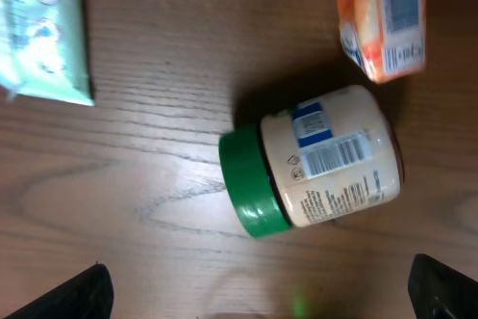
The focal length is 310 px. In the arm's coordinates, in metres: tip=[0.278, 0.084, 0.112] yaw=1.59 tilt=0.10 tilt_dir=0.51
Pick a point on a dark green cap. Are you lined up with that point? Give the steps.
Dark green cap: at (242, 164)
Going straight down, the gripper lands at: (248, 181)
Offset right in the image ≈ -0.003 m
Offset up in the image ≈ 0.006 m
Image right, in the arm's axes = (cos(yaw), sin(yaw)) = (cos(1.59), sin(1.59)) = (-0.019, 1.000)
Image up, in the arm's axes = (-sin(yaw), cos(yaw)) = (-1.000, -0.019)
Move = offset right * image right + offset up * image up = -0.003 * (-0.019, 1.000) + 0.006 * (-1.000, -0.019) = (-0.006, -0.003) m
Target = tip + move = (0.278, 0.084) + (-0.006, -0.003) = (0.272, 0.081) m
Distance to move = sqrt((-0.006)^2 + (-0.003)^2) = 0.007 m
Lined up (within 0.02 m)? 0.007 < 0.02, so yes
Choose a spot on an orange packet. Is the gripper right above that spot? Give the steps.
Orange packet: at (382, 23)
Going straight down, the gripper lands at: (248, 181)
Offset right in the image ≈ 0.054 m
Offset up in the image ≈ 0.067 m
Image right, in the arm's axes = (cos(yaw), sin(yaw)) = (cos(1.59), sin(1.59)) = (-0.019, 1.000)
Image up, in the arm's axes = (-sin(yaw), cos(yaw)) = (-1.000, -0.019)
Move = offset right * image right + offset up * image up = 0.054 * (-0.019, 1.000) + 0.067 * (-1.000, -0.019) = (-0.068, 0.053) m
Target = tip + move = (0.278, 0.084) + (-0.068, 0.053) = (0.210, 0.137) m
Distance to move = sqrt((-0.068)^2 + 0.053^2) = 0.086 m
Lined up (within 0.02 m)? 0.086 >= 0.02, so no
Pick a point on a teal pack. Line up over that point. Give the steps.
Teal pack: at (16, 38)
Going straight down, the gripper lands at: (248, 181)
Offset right in the image ≈ -0.114 m
Offset up in the image ≈ 0.058 m
Image right, in the arm's axes = (cos(yaw), sin(yaw)) = (cos(1.59), sin(1.59)) = (-0.019, 1.000)
Image up, in the arm's axes = (-sin(yaw), cos(yaw)) = (-1.000, -0.019)
Move = offset right * image right + offset up * image up = -0.114 * (-0.019, 1.000) + 0.058 * (-1.000, -0.019) = (-0.056, -0.115) m
Target = tip + move = (0.278, 0.084) + (-0.056, -0.115) = (0.222, -0.031) m
Distance to move = sqrt((-0.056)^2 + (-0.115)^2) = 0.128 m
Lined up already (within 0.02 m)? 0.128 >= 0.02, so no
